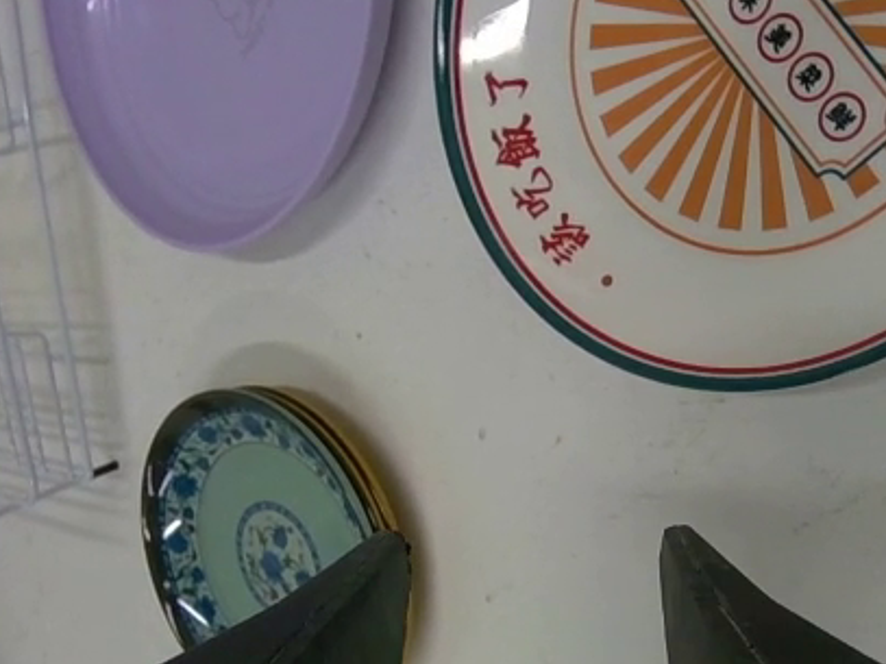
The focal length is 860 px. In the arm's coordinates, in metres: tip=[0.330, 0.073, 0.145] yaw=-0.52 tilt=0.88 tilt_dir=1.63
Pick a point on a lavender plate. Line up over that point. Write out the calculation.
Lavender plate: pixel (218, 31)
Where the gripper would land: (777, 440)
Gap right in the image ≈ -0.229 m
Gap up in the image ≈ 0.146 m
Image right, in the arm's axes = (cos(yaw), sin(yaw)) = (cos(-0.52), sin(-0.52)) = (0.868, -0.497)
Image up, in the arm's axes = (-sin(yaw), cos(yaw)) = (0.497, 0.868)
Move = gap right × image right + gap up × image up = -0.229 × (0.868, -0.497) + 0.146 × (0.497, 0.868) = (-0.126, 0.241) m
New position = tip + move = (0.330, 0.073) + (-0.126, 0.241) = (0.204, 0.314) m
Length of the move = √((-0.126)² + 0.241²) = 0.272 m
Lined up before the move (within 0.02 m)? 0.272 ≥ 0.02, so no
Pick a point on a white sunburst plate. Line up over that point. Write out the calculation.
White sunburst plate: pixel (756, 140)
Where the gripper would land: (777, 440)
Gap right in the image ≈ -0.001 m
Gap up in the image ≈ 0.080 m
Image right, in the arm's axes = (cos(yaw), sin(yaw)) = (cos(-0.52), sin(-0.52)) = (0.868, -0.497)
Image up, in the arm's axes = (-sin(yaw), cos(yaw)) = (0.497, 0.868)
Move = gap right × image right + gap up × image up = -0.001 × (0.868, -0.497) + 0.080 × (0.497, 0.868) = (0.039, 0.070) m
New position = tip + move = (0.330, 0.073) + (0.039, 0.070) = (0.369, 0.143) m
Length of the move = √(0.039² + 0.070²) = 0.080 m
Lined up before the move (within 0.02 m)? 0.080 ≥ 0.02, so no
